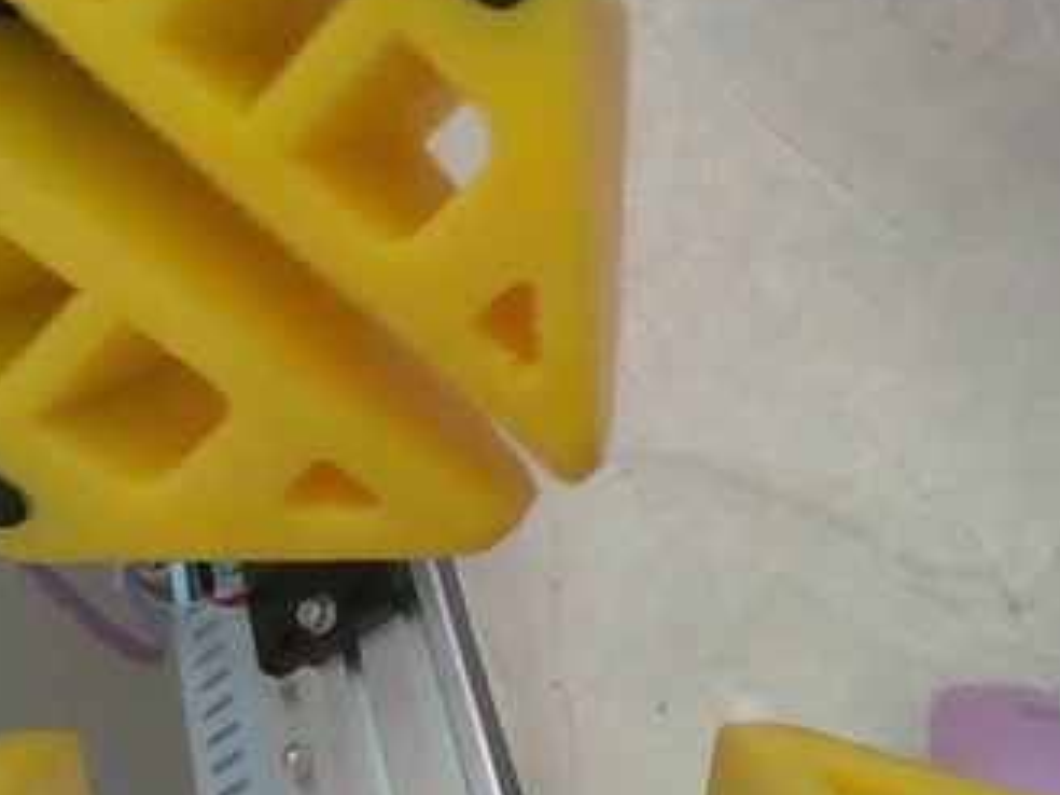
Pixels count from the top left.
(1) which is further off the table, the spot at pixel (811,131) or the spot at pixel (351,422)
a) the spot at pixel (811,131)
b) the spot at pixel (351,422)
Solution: b) the spot at pixel (351,422)
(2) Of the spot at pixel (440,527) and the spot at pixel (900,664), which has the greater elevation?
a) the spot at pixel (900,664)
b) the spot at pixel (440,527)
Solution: b) the spot at pixel (440,527)
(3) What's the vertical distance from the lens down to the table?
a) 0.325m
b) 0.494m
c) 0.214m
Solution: a) 0.325m
